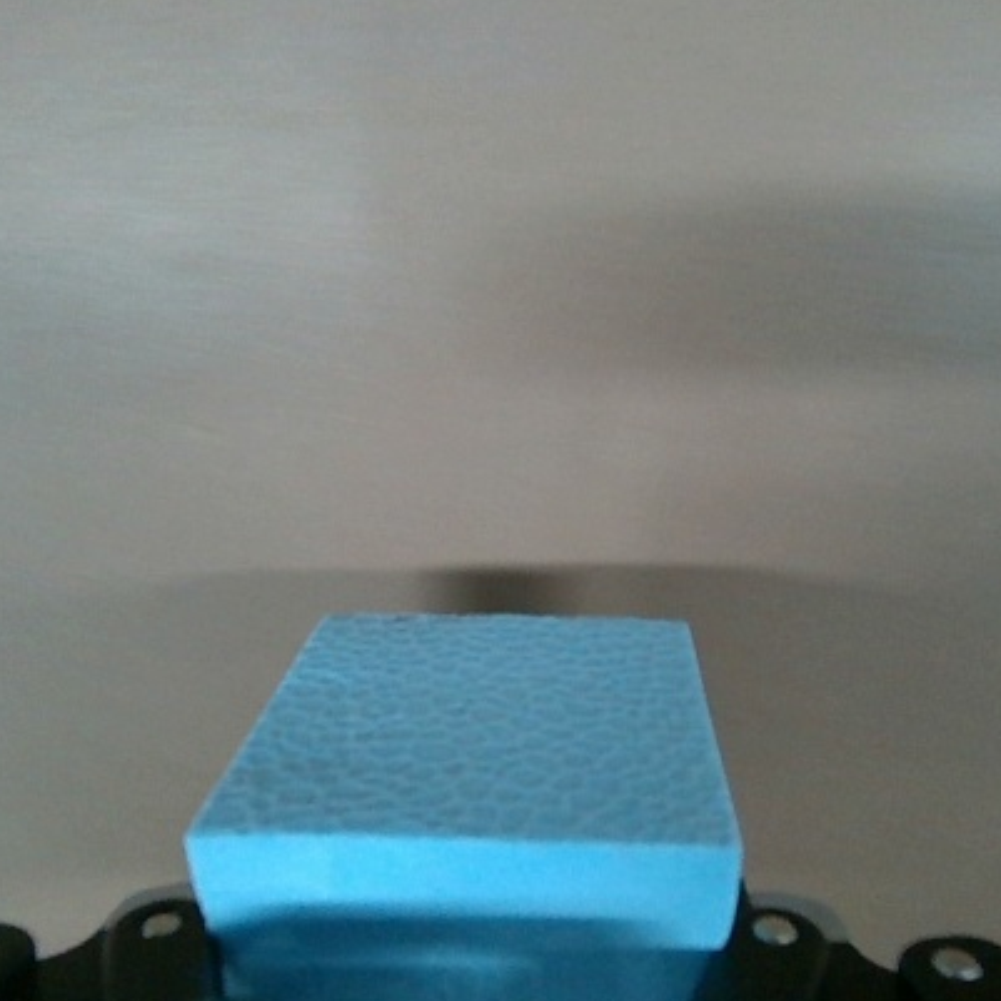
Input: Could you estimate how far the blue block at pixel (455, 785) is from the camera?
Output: 11.7 centimetres
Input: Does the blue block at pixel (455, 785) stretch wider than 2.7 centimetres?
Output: Yes
